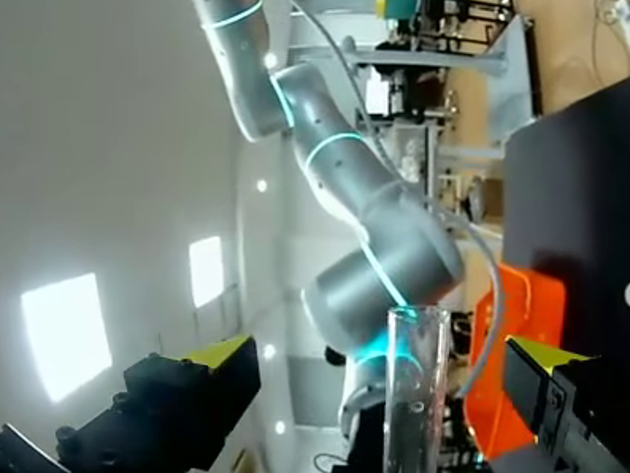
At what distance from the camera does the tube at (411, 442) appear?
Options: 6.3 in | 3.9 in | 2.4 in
3.9 in
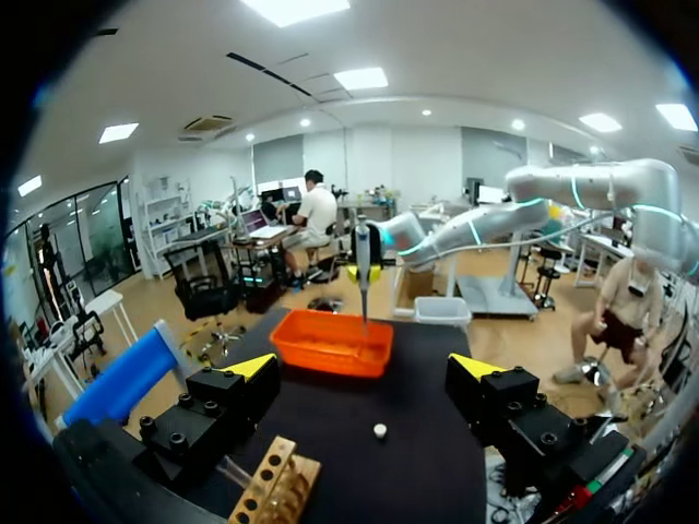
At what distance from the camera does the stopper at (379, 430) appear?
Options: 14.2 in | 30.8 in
14.2 in
